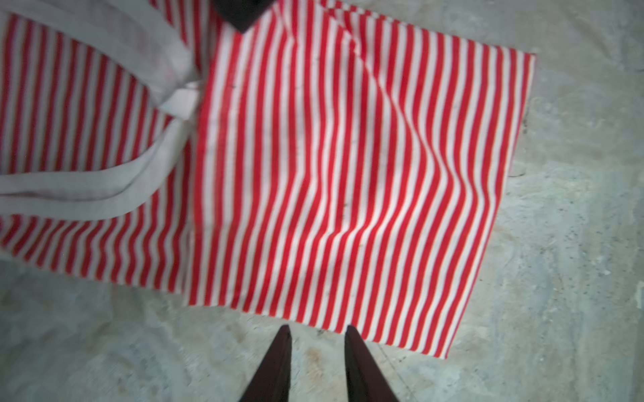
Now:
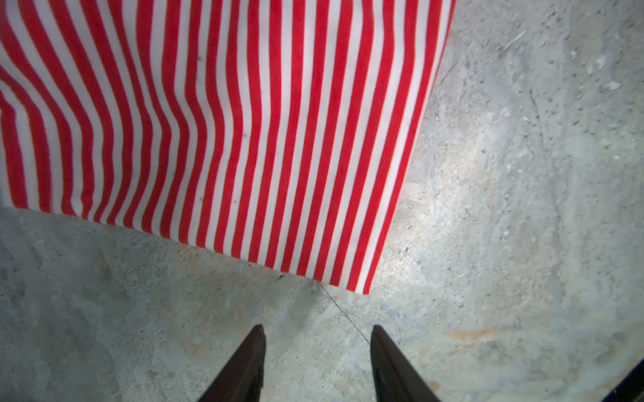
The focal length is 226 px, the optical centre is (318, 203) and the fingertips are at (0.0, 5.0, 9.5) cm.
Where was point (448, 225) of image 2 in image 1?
[504, 354]
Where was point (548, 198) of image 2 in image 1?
[569, 337]
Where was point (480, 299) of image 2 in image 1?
out of view
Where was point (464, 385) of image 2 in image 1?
out of view
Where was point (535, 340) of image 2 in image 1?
out of view
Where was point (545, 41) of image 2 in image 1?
[568, 246]
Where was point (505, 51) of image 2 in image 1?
[544, 250]
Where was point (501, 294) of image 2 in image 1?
[537, 400]
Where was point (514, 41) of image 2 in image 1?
[550, 244]
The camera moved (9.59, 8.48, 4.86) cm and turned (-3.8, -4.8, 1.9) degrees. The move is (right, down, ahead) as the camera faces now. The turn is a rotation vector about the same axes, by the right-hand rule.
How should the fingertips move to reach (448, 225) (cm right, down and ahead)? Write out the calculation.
Same point in image 1: (504, 354)
Lens distortion: small, but non-square pixels can throw off triangulation
Depth by eye ≈ 12.6 cm
Right of the camera = (x − centre x) × depth ÷ focal length = (448 − 318) × 12.6 ÷ 226 = 7.2 cm
Down from the camera = (y − centre y) × depth ÷ focal length = (225 − 203) × 12.6 ÷ 226 = 1.2 cm
Offset = (right, down, depth) − fingertips = (7.2, 1.2, 12.6) − (0.0, 5.0, 9.5) = (7.2, -3.8, 3.1) cm
Between the fingers? no
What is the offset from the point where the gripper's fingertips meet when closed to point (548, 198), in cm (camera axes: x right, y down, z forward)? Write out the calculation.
Same point in image 1: (569, 337)
Lens distortion: small, but non-square pixels can throw off triangulation
Depth by eye ≈ 12.0 cm
Right of the camera = (x − centre x) × depth ÷ focal length = (548 − 318) × 12.0 ÷ 226 = 12.2 cm
Down from the camera = (y − centre y) × depth ÷ focal length = (198 − 203) × 12.0 ÷ 226 = -0.3 cm
Offset = (right, down, depth) − fingertips = (12.2, -0.3, 12.0) − (0.0, 5.0, 9.5) = (12.2, -5.3, 2.5) cm
Between the fingers? no
